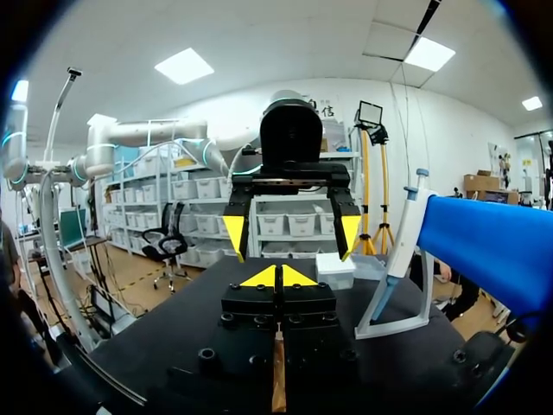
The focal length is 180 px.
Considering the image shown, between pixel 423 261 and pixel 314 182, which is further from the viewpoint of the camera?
pixel 423 261

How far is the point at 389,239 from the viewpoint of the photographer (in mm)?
2056

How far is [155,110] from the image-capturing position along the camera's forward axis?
8.158 feet

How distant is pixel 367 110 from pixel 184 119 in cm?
154.9

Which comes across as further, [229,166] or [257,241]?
[257,241]

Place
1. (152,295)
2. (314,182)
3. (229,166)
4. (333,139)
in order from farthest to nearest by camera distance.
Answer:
(333,139) → (152,295) → (229,166) → (314,182)

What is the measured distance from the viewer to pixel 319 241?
6.683ft

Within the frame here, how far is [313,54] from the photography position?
1.616m

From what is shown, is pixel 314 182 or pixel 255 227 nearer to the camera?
pixel 314 182

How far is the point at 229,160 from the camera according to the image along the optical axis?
1.199 feet

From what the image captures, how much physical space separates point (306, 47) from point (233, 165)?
2.076 meters

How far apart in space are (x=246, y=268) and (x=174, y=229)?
1456 millimetres

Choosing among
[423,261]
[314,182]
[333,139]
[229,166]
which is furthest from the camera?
[333,139]

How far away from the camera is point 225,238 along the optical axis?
197.5 cm

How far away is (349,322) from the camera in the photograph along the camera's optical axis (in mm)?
299

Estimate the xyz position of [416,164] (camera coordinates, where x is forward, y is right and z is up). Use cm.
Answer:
(201.3, 191.7, 52.5)

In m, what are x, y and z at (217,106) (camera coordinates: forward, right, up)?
(2.462, -0.985, 1.489)

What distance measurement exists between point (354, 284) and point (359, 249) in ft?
5.129

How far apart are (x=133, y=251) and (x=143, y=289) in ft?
4.709

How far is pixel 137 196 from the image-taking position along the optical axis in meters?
2.303

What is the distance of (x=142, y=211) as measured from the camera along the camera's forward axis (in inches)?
95.65

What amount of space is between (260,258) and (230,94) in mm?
2642

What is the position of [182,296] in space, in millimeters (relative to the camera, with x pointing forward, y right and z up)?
(410, -274, -265)
